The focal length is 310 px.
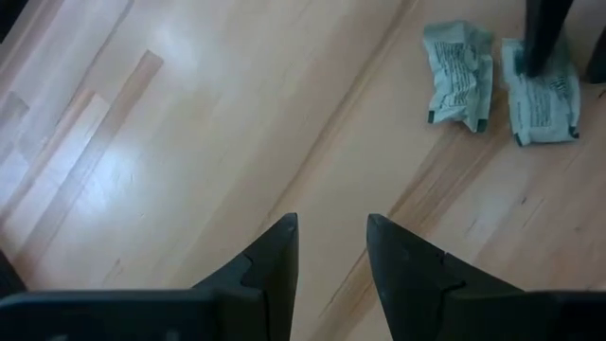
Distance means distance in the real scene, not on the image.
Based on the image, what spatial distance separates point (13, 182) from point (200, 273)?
8.08 inches

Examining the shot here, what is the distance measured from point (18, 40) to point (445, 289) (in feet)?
1.351

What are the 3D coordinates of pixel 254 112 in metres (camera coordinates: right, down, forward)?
(-0.033, -0.039, 0.194)

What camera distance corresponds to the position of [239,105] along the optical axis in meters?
0.199

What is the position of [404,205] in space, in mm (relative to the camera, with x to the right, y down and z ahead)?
(50, 16, 156)

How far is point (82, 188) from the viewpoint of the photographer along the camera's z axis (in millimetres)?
231

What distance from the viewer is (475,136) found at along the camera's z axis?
151 mm

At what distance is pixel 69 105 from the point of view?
0.253 meters

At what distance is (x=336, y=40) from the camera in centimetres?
18.5

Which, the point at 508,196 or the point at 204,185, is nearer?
the point at 508,196

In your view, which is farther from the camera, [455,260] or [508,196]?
[508,196]

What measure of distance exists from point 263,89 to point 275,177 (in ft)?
0.191

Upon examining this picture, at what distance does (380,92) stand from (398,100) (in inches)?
0.44

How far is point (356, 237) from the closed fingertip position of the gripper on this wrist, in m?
0.055

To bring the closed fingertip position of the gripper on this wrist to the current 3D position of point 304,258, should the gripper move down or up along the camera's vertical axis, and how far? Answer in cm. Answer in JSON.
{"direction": "down", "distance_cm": 2.7}

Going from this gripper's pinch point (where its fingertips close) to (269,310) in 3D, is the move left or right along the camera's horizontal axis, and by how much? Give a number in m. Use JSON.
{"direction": "left", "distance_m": 0.017}

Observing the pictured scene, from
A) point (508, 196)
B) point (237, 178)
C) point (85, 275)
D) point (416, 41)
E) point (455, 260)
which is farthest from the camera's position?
point (85, 275)

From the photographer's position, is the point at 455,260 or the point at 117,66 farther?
the point at 117,66

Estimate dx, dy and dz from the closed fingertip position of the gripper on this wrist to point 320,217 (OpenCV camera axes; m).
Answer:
(-0.002, 0.005, 0.059)

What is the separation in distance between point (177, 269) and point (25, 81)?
244mm

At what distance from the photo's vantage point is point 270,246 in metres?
0.079

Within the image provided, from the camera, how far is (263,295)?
0.057 m

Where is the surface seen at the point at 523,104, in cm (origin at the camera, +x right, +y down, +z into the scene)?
(10.5, -3.3, 14.6)

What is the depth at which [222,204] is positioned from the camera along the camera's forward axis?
0.623ft

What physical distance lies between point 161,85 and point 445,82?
19.1 cm

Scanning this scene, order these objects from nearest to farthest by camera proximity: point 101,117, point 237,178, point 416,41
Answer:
point 416,41, point 237,178, point 101,117

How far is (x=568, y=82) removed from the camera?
0.141m
